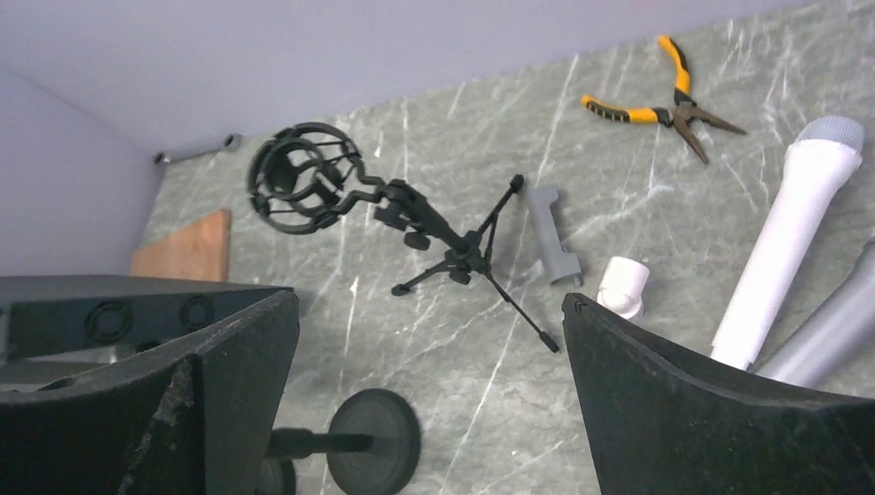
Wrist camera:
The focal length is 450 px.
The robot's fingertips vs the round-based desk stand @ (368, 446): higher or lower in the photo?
In the photo, the robot's fingertips appear higher than the round-based desk stand @ (368, 446).
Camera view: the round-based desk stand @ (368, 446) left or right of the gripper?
Left, as far as I can tell.
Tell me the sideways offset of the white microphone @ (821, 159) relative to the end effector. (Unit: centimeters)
Close to 30.5cm to the right.
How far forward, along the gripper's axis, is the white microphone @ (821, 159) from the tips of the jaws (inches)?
About 7.9in along the axis.
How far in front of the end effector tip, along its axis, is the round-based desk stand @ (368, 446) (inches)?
About 2.2in.
